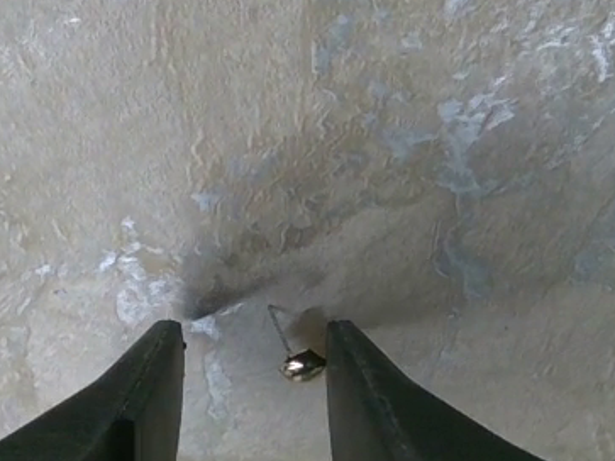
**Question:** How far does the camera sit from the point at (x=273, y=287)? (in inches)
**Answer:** roughly 6.0 inches

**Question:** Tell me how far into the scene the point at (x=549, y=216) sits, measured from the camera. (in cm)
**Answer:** roughly 14.4 centimeters

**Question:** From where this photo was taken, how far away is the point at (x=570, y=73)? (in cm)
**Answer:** roughly 13.2 centimeters

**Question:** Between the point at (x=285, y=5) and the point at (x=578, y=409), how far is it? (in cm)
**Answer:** roughly 10.6 centimeters

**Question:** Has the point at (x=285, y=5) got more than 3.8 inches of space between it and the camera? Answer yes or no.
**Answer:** yes

